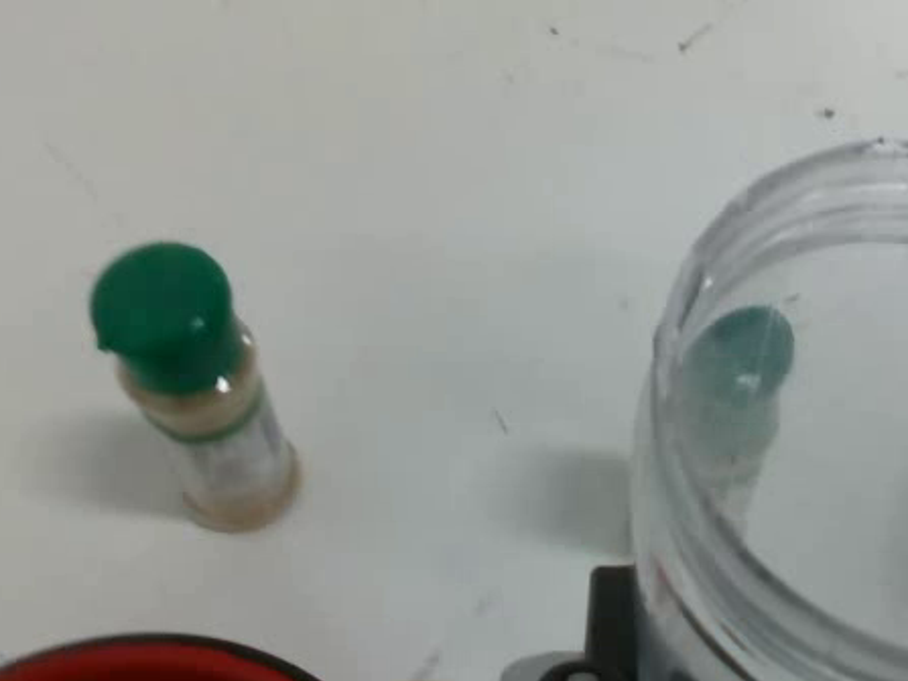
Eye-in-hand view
Judging by the image, how wide do you think the green cap at (159, 303) is?
3.4 cm
How far from the camera would you say the green cap at (159, 303) is?
32.7 cm
